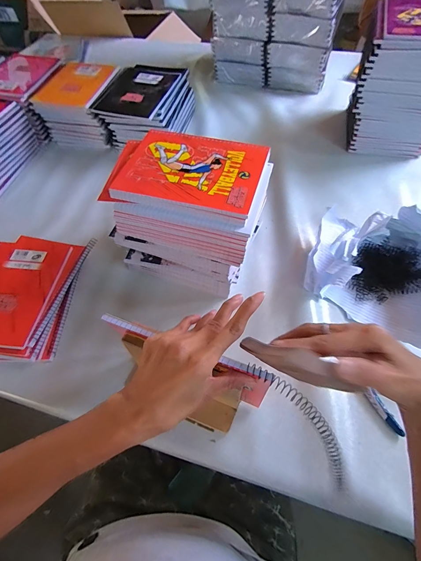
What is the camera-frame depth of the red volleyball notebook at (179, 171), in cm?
41.5
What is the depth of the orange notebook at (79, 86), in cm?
71.3
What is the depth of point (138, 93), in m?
0.687
